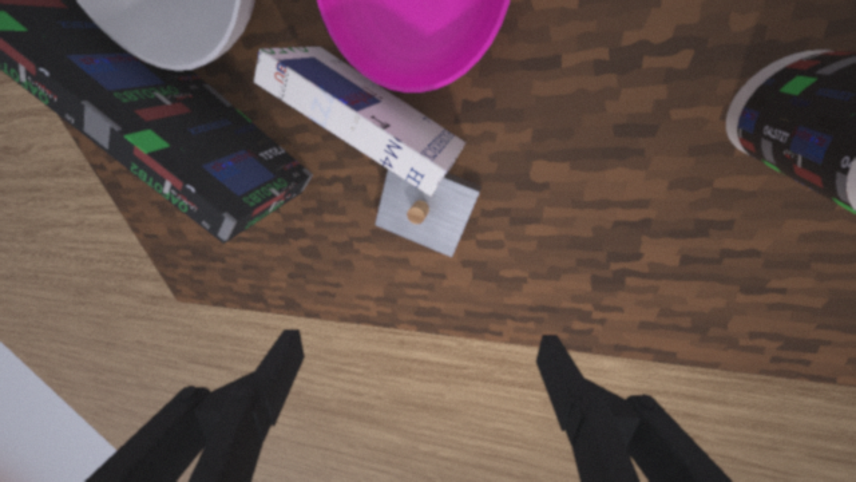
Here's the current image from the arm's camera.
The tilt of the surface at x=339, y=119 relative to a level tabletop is 0°.
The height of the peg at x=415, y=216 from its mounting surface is 0.6 inches.
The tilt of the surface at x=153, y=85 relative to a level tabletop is 90°.
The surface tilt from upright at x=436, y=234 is 90°.
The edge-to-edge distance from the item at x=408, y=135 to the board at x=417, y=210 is 0.3 inches.
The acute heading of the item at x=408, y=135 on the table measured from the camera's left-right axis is 29°.
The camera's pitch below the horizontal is 55°.
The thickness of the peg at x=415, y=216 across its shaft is 0.6 inches.
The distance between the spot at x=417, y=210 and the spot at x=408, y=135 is 2.9 inches.
